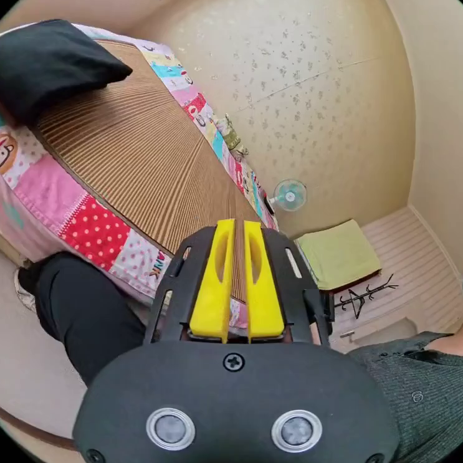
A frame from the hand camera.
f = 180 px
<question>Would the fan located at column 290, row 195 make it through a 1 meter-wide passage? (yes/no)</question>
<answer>Yes</answer>
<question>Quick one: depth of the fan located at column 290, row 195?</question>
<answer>2.03 meters</answer>
